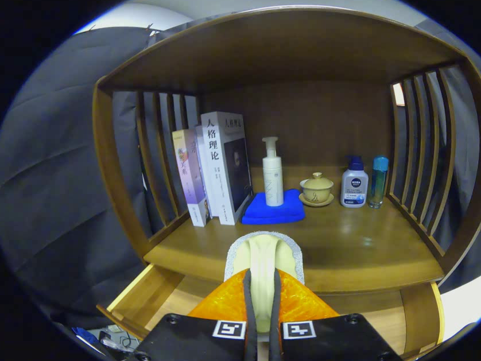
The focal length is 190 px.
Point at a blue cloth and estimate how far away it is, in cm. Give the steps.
Position in the image: (260, 214)
Edges: (245, 210), (302, 204)
Apparent size = √((302 - 245)² + (210 - 204)²) = 57 px
Actual size ≈ 12.9 cm
Distance = focal length × actual size / apparent size = 190 × 12.9 / 57 = 43.0 cm
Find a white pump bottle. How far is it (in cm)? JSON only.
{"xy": [270, 161], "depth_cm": 41.1}
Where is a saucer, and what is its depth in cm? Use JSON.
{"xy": [311, 204], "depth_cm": 43.9}
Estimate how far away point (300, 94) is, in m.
0.416
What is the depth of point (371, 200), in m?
0.412
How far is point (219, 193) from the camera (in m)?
0.381
